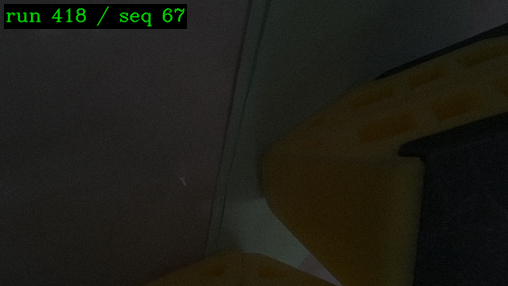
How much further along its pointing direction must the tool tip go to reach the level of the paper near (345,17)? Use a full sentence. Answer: Measured along the approach axis, the fingertips are short of the paper near (345,17) by 3.3 cm.
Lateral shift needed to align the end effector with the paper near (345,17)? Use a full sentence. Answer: Lining my fingers up with the paper near (345,17) takes a sideways move of 2.6 cm right.
